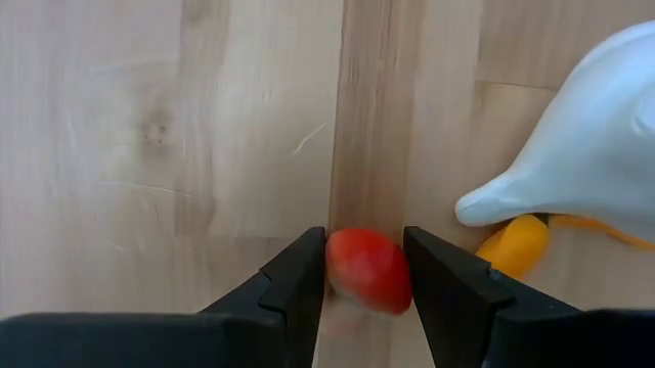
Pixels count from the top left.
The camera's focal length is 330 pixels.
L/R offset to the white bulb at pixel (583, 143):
right 5.4 centimetres
